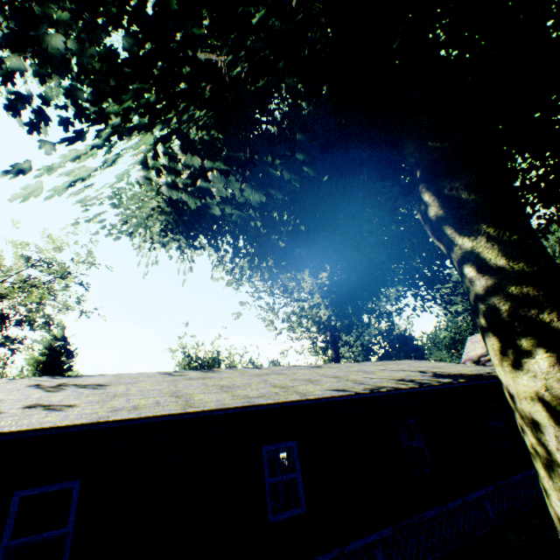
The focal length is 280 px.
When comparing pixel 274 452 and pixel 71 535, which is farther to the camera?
pixel 274 452

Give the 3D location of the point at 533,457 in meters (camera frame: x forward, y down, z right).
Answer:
(4.00, 2.53, 3.62)

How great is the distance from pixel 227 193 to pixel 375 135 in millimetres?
4376

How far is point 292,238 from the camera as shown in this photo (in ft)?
30.3

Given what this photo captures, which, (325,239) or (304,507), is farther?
(325,239)

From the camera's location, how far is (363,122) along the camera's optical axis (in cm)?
648

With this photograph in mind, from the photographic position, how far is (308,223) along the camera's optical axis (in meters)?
8.48

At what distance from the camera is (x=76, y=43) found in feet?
9.51

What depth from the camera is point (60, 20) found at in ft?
9.23

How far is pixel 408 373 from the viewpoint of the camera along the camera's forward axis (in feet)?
39.9

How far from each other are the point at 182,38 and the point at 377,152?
18.5ft

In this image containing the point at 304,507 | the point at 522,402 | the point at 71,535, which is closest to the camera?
the point at 522,402

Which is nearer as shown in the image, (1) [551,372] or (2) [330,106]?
(1) [551,372]

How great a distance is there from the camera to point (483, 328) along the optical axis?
183 inches

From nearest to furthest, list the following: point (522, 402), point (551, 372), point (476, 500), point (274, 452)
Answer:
point (551, 372) → point (522, 402) → point (476, 500) → point (274, 452)

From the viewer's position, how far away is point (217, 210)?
9.02 meters

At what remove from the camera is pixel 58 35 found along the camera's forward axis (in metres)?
2.88

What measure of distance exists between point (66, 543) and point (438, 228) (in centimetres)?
916

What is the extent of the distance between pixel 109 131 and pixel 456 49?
1679 centimetres

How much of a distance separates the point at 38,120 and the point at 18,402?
616 centimetres

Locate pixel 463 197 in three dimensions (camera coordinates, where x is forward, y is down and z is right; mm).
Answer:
(4984, -1472, 3263)

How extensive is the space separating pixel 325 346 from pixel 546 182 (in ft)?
62.7

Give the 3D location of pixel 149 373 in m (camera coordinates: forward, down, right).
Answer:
(11.44, 3.81, -5.34)
